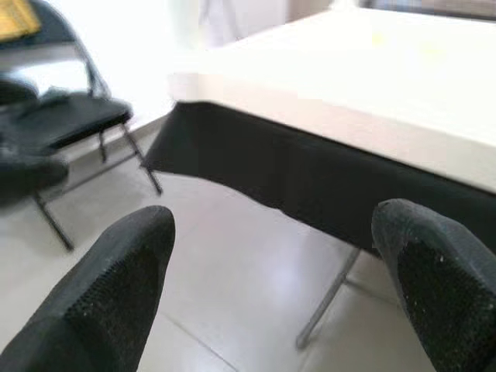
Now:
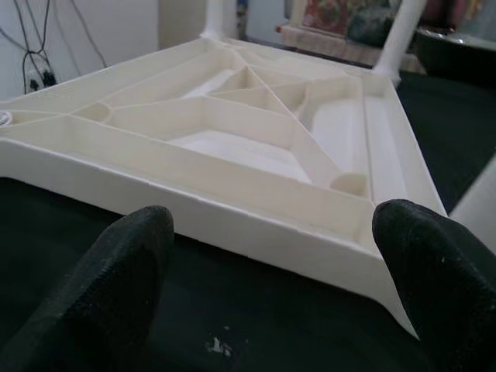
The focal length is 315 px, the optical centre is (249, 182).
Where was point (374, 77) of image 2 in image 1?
out of view
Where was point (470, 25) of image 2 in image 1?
out of view
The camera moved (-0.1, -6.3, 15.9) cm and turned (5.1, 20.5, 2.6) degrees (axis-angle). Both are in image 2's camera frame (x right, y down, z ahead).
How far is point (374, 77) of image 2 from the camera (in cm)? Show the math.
In image 1: out of view, so can't triangulate
Depth by eye ≈ 50.0 cm
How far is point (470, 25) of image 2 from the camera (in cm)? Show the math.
In image 1: out of view, so can't triangulate
Depth by eye ≈ 80.6 cm
